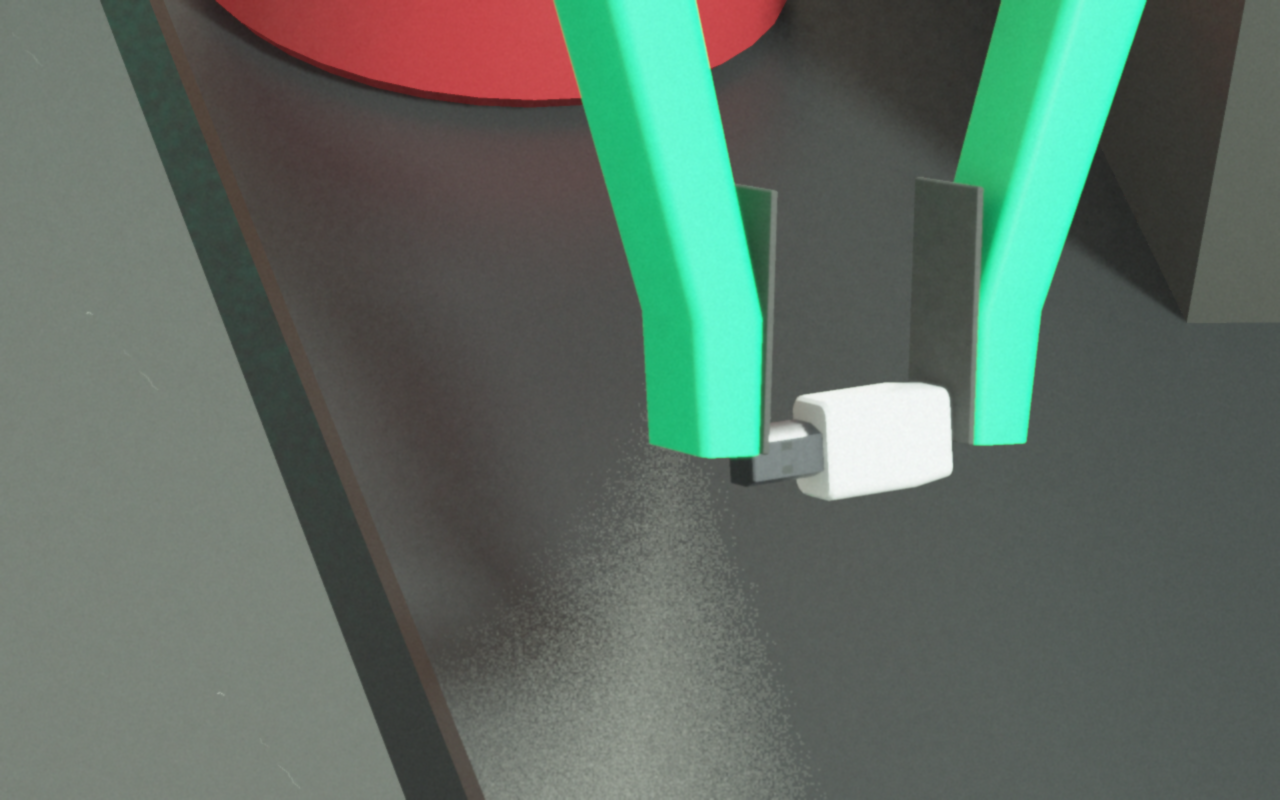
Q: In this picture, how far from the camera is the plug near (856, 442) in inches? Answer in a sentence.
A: From the viewpoint of this photo, the plug near (856, 442) is 30.0 in away.
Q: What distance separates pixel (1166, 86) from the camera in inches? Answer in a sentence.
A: Seen from the camera, pixel (1166, 86) lies at a depth of 38.6 in.
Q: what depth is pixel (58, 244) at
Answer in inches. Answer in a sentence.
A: The depth of pixel (58, 244) is 89.6 in.
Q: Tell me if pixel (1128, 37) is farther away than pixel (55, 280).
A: No.
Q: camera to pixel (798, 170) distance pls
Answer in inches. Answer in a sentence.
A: The z-distance from the camera to pixel (798, 170) is 39.5 in.
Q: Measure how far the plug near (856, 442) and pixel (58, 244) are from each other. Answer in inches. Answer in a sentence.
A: The plug near (856, 442) and pixel (58, 244) are 60.7 in apart.
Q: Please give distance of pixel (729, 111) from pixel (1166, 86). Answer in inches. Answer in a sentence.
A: The direct distance between pixel (729, 111) and pixel (1166, 86) works out to 3.6 in.
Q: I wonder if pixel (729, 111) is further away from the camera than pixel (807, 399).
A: Yes.
